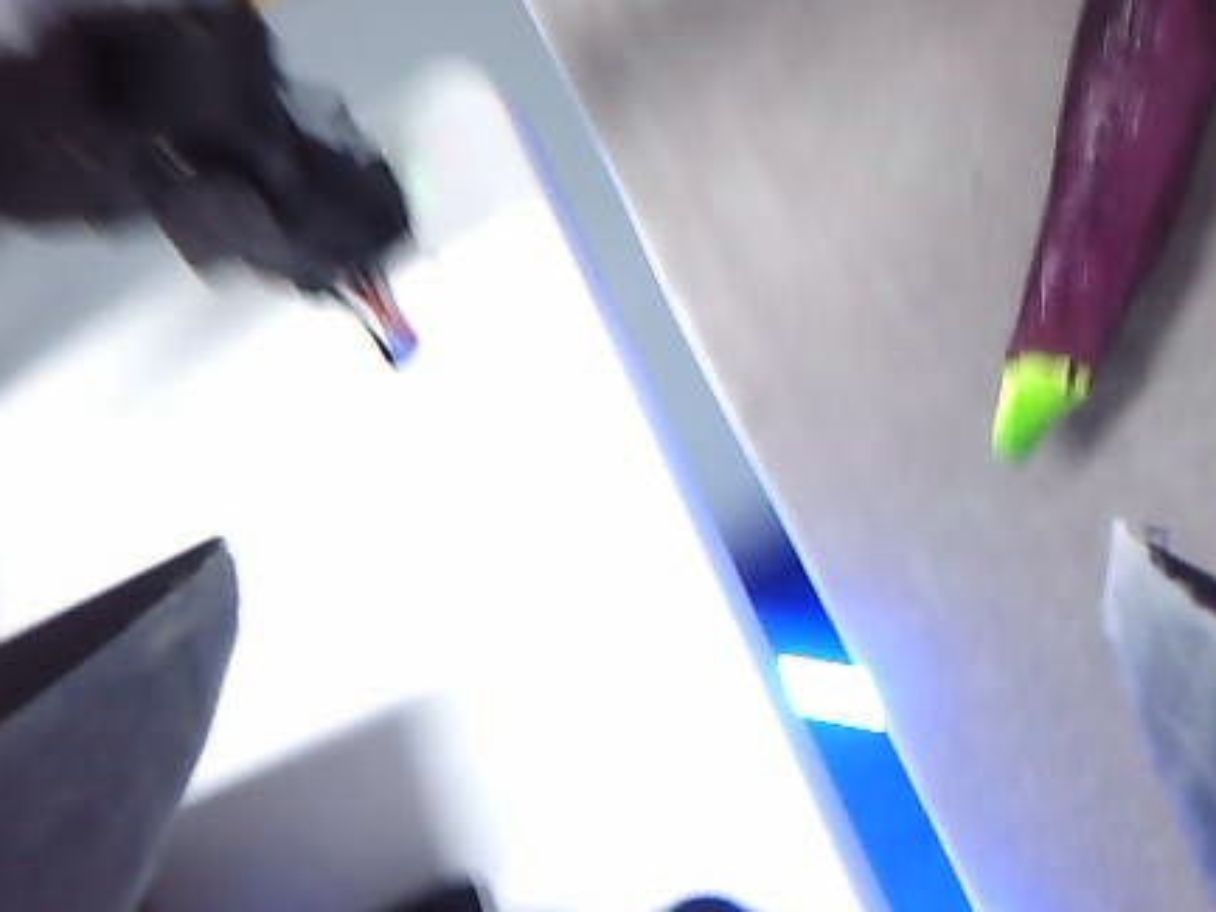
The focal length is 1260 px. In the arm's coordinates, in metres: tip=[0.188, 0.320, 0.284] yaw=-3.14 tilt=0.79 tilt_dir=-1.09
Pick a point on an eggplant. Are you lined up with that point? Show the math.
Eggplant: at (1147, 63)
Where the gripper would land if lowered straight down: (1069, 680)
Gap right in the image ~ 0.041 m
Gap up in the image ~ 0.171 m
Image right, in the arm's axes = (cos(yaw), sin(yaw)) = (cos(-3.14), sin(-3.14)) = (-1.000, -0.002)
Image up, in the arm's axes = (-sin(yaw), cos(yaw)) = (0.002, -1.000)
Move = gap right * image right + gap up * image up = 0.041 * (-1.000, -0.002) + 0.171 * (0.002, -1.000) = (-0.041, -0.171) m
Target = tip + move = (0.188, 0.320) + (-0.041, -0.171) = (0.147, 0.149) m
Distance to move = sqrt((-0.041)**2 + (-0.171)**2) = 0.176 m
Lined up (within 0.02 m)? 0.176 >= 0.02, so no
